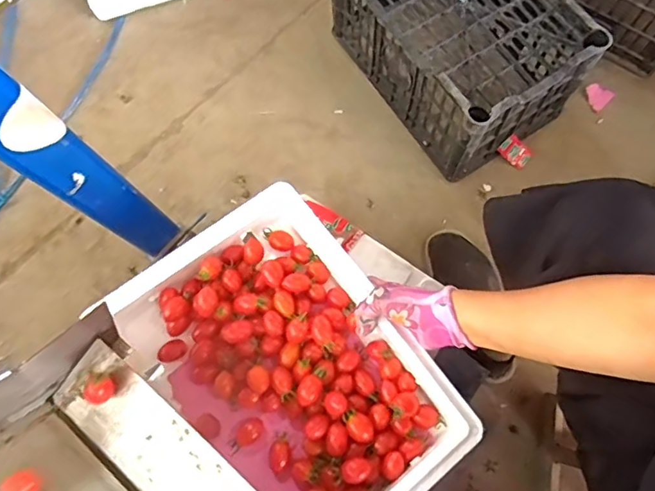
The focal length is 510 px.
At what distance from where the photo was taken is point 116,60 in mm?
964

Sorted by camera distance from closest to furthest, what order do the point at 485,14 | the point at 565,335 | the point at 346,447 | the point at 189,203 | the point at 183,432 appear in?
1. the point at 565,335
2. the point at 183,432
3. the point at 346,447
4. the point at 485,14
5. the point at 189,203

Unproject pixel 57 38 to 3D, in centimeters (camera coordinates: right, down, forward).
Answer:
(-50.1, -38.9, 97.9)

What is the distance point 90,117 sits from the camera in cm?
97.1

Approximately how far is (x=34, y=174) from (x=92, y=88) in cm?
55.1

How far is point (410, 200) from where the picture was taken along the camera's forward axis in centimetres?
88.3

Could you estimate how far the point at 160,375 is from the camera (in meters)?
0.582

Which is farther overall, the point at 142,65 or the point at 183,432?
the point at 142,65

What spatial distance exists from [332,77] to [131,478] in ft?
2.410

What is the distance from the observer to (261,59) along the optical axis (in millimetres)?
974

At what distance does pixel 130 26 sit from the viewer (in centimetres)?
98.4

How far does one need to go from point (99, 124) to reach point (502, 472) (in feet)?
2.852

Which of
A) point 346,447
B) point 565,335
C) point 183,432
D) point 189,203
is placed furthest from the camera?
point 189,203

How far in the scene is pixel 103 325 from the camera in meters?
0.494

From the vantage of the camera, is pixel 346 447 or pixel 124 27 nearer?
pixel 346 447

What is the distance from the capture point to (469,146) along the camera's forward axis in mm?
750

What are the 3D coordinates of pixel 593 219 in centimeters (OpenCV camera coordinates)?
(22.7, -2.2, 41.9)

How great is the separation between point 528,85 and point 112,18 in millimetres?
777

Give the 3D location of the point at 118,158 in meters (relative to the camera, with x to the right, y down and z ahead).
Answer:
(-0.377, -0.161, 0.959)

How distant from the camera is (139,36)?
975 millimetres

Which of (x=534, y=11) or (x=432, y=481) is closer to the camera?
(x=432, y=481)

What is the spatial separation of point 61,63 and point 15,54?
83 mm

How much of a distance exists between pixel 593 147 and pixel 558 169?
88mm
